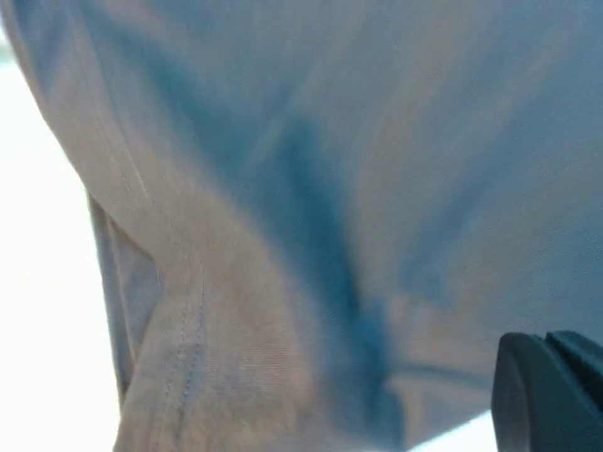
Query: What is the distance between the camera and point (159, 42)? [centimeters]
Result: Approximately 23.3cm.
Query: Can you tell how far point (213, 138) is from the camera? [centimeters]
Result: Approximately 23.4cm.
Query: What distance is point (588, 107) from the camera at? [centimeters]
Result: Approximately 24.6cm.
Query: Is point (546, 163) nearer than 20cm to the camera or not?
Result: No.
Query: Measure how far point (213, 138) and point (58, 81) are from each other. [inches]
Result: Approximately 2.5in.
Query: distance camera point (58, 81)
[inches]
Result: Approximately 9.0in.
